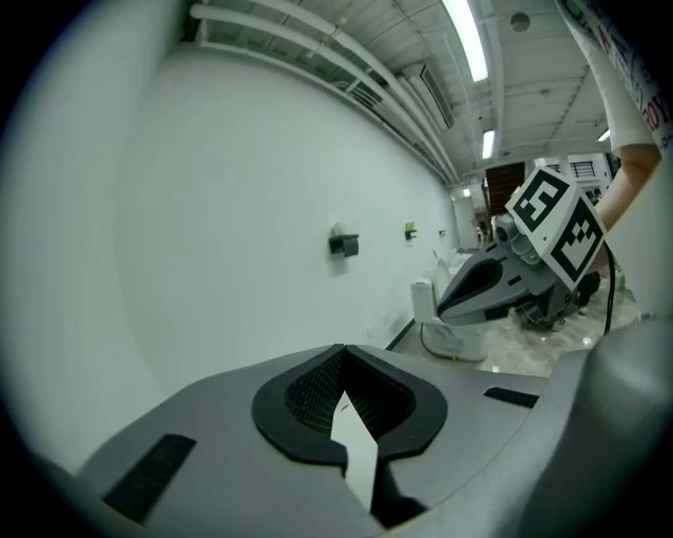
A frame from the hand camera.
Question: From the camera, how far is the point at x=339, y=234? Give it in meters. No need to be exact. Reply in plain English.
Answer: From where the picture was taken, the point at x=339, y=234 is about 0.95 meters away.

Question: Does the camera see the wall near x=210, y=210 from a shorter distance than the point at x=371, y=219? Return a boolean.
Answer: true

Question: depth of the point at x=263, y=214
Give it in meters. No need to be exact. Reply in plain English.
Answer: From where the picture was taken, the point at x=263, y=214 is about 0.70 meters away.

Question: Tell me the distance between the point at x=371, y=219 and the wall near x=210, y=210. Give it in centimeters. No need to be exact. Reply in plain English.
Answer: A string stretched from the point at x=371, y=219 to the wall near x=210, y=210 would measure 112 centimeters.

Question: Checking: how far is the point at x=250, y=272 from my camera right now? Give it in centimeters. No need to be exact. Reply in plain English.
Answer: The point at x=250, y=272 has a depth from the camera of 65 centimeters.

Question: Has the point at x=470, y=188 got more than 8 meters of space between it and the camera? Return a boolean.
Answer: false

